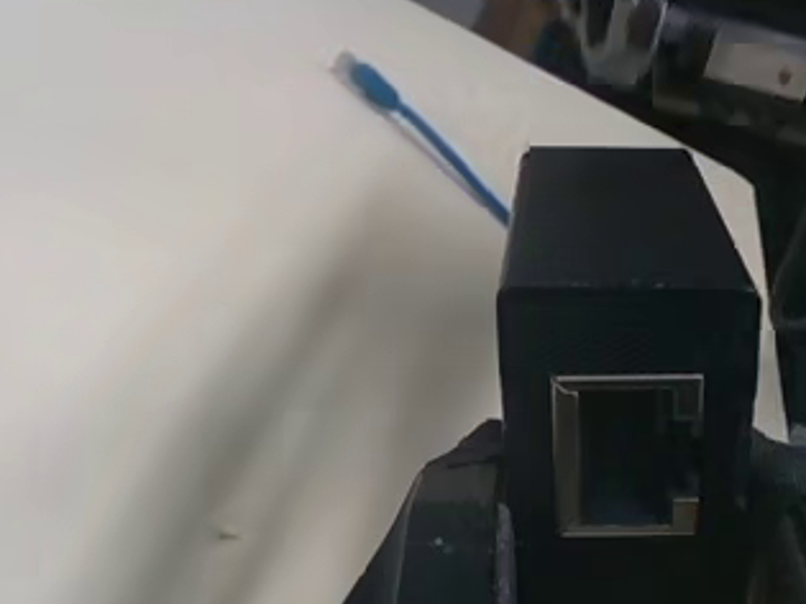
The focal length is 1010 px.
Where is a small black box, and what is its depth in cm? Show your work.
Pixel: (628, 313)
Edges: (507, 497), (740, 497)
Apparent span = 740 - 507 = 233 px
Real span: about 1.8 cm
Depth = focal length * real span / apparent span = 1010 * 1.8 / 233 = 7.8 cm
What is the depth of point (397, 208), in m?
0.39
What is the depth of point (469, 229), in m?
0.40
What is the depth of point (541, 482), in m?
0.08
